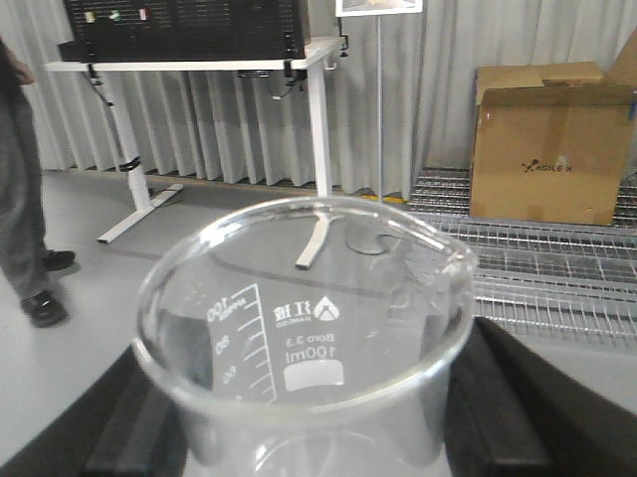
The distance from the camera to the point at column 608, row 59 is 2.07 m.
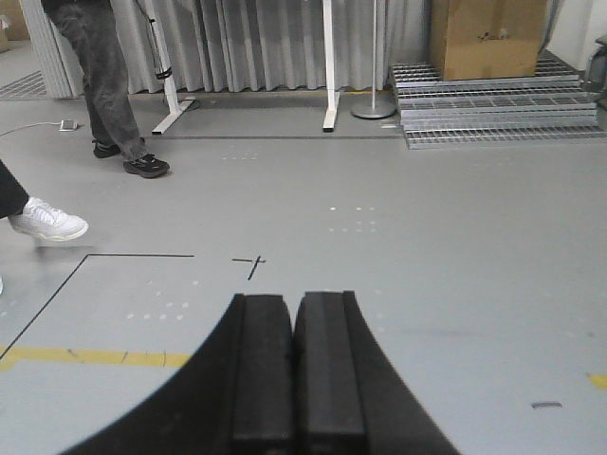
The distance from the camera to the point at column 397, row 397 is 0.10 m.
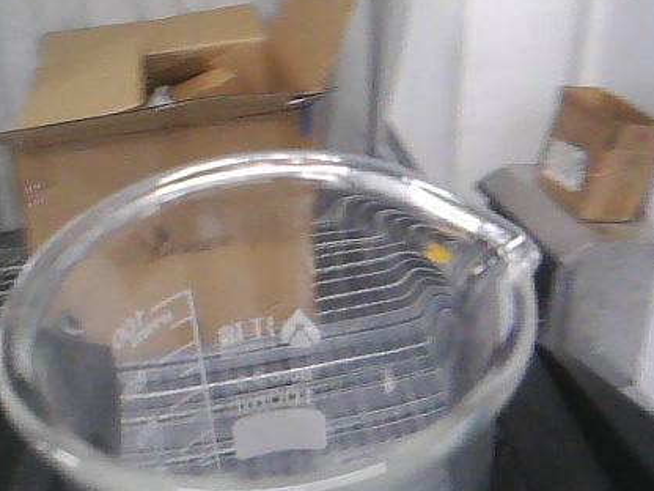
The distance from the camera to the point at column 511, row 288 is 0.11 m.
